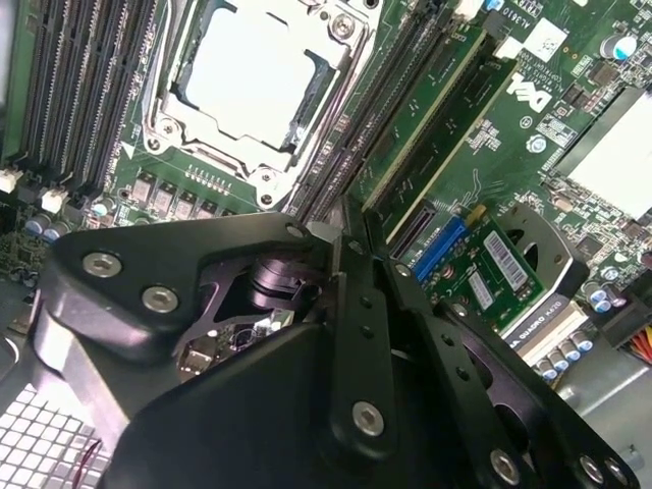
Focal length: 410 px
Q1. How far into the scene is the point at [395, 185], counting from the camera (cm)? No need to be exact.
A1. Around 18 cm.

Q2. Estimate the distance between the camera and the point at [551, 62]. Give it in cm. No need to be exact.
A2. Approximately 16 cm.

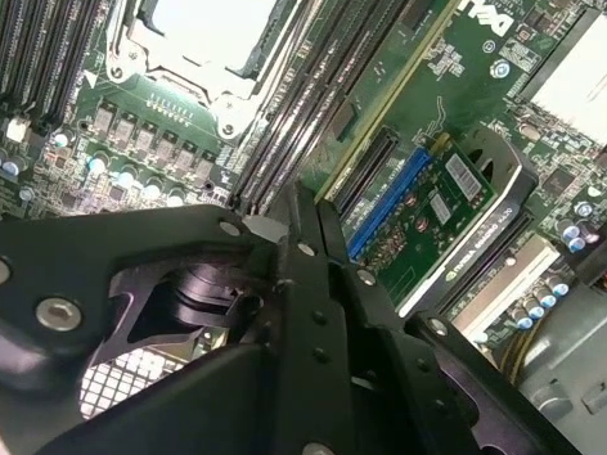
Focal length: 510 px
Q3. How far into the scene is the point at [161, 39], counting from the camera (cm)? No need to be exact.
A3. Around 21 cm.

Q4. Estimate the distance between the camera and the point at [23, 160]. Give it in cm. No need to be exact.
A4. Approximately 25 cm.

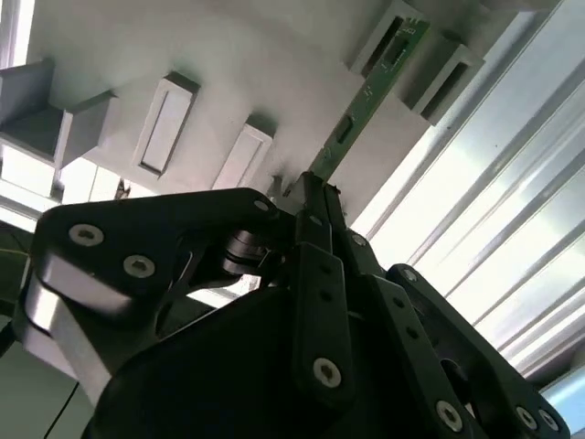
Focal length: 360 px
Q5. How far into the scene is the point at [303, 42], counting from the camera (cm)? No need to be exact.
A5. Around 18 cm.

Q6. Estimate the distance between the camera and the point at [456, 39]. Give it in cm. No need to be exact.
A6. Approximately 18 cm.

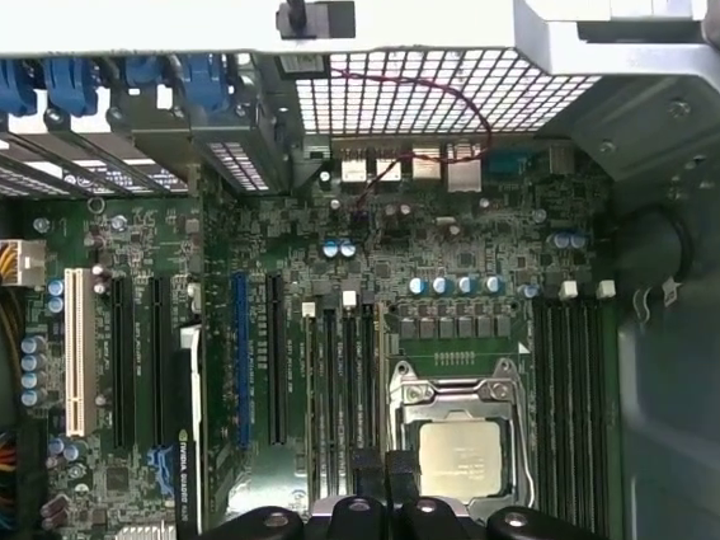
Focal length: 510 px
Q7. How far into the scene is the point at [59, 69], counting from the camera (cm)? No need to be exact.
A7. Around 15 cm.

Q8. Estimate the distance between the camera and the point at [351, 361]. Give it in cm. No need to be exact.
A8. Approximately 27 cm.

